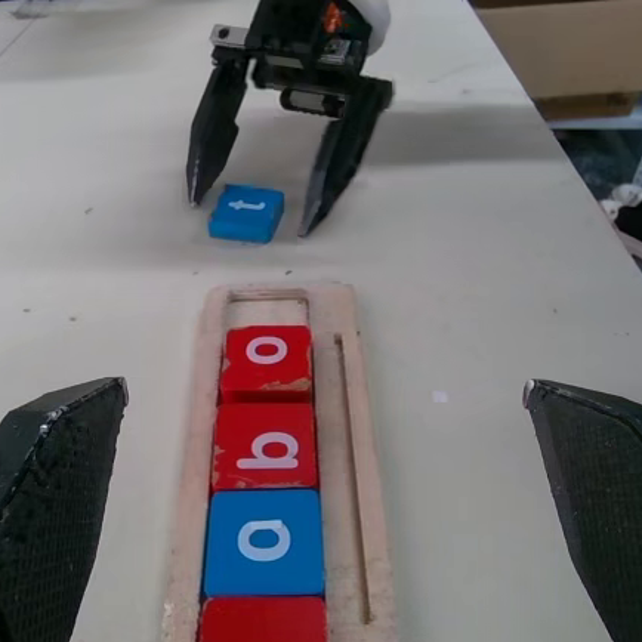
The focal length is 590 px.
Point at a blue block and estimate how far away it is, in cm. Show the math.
Position in the image: (265, 533)
Edge pixels: (207, 544), (322, 542)
Size in the image = sqrt((322 - 207)**2 + (544 - 542)**2) = 115 px
Actual size ~ 3.1 cm
Depth = focal length * actual size / size in the image = 590 * 3.1 / 115 = 15.9 cm
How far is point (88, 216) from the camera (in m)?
0.281
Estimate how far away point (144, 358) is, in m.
0.214
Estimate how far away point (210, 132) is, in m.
0.279
